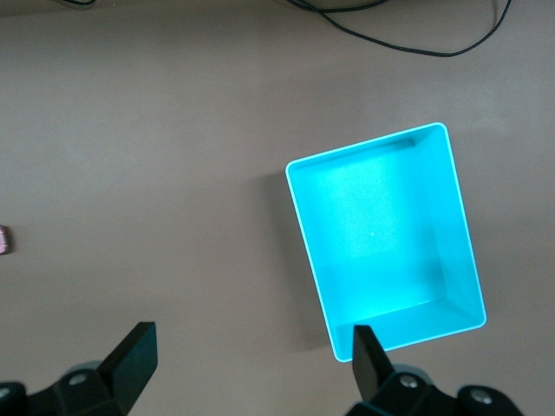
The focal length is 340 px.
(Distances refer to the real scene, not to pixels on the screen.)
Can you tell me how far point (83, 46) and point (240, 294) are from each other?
505 millimetres

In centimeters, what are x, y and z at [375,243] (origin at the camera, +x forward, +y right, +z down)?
(59.6, 17.1, 6.1)

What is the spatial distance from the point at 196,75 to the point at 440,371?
0.69 meters

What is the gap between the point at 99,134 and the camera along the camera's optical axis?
57.8cm

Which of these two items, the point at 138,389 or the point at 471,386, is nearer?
the point at 471,386

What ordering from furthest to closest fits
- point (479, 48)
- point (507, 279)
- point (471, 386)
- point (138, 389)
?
point (507, 279) → point (479, 48) → point (138, 389) → point (471, 386)

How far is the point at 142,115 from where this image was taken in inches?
22.62

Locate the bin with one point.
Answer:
(407,325)

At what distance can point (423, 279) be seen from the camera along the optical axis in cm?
60.2

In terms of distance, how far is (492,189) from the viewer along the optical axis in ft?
1.93

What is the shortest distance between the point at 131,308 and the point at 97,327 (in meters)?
0.07

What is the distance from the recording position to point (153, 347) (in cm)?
14.8

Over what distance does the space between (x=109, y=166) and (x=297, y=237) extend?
0.35m

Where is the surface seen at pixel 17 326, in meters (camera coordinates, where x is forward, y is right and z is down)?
(0.612, -0.482, 0.216)

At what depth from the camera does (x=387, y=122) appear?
57.6cm

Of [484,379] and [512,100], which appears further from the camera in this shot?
[484,379]

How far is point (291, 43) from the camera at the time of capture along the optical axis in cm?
56.3

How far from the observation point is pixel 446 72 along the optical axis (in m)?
0.57
